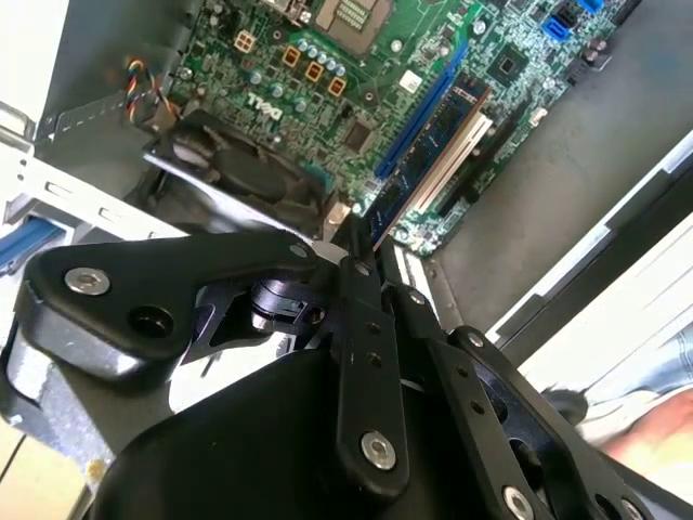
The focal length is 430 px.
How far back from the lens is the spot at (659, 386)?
About 72.8 cm.
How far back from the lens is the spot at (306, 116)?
About 31.7 cm.
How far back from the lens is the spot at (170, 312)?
About 7.4 cm.
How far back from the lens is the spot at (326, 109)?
About 31.5 cm.
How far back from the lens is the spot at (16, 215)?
About 24.8 cm.
